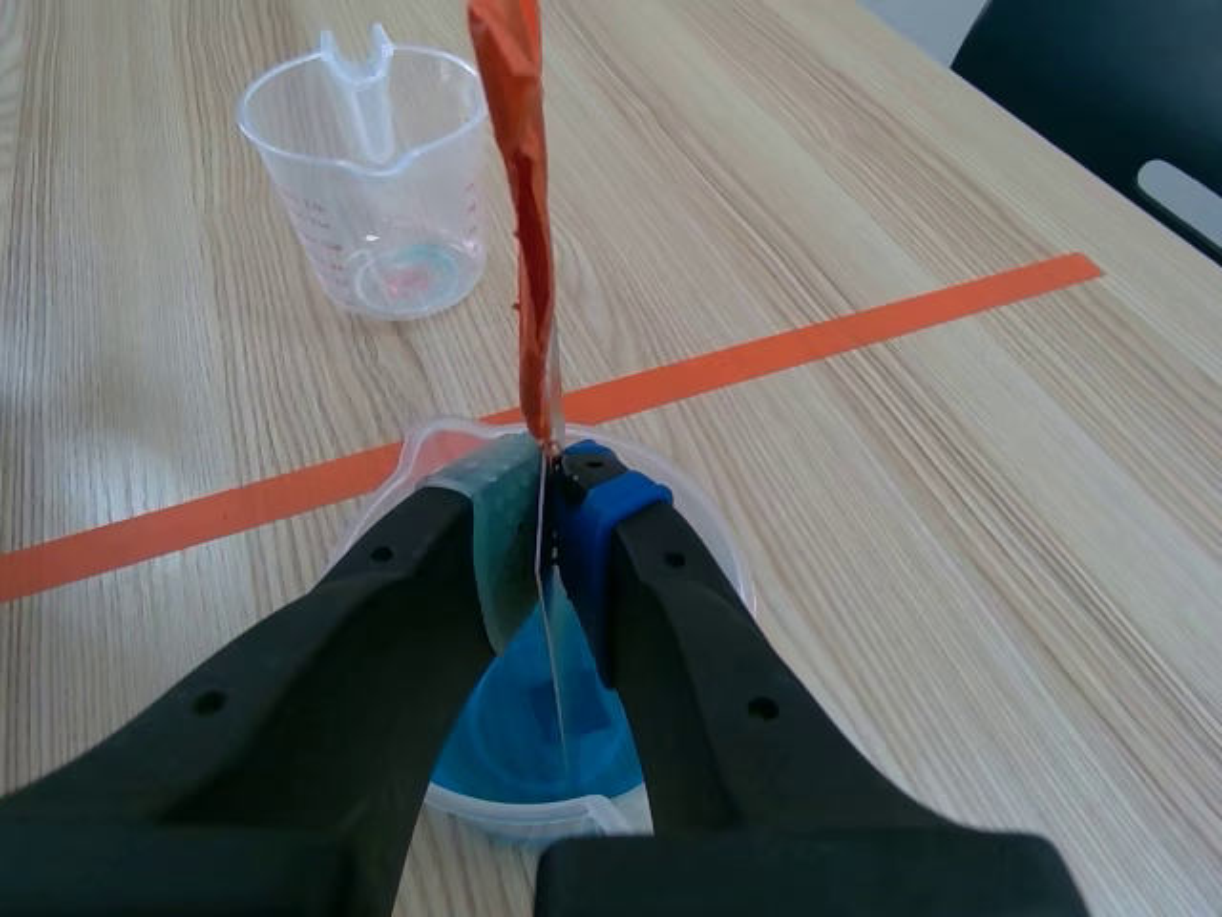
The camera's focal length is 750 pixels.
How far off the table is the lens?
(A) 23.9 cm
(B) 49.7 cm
(A) 23.9 cm
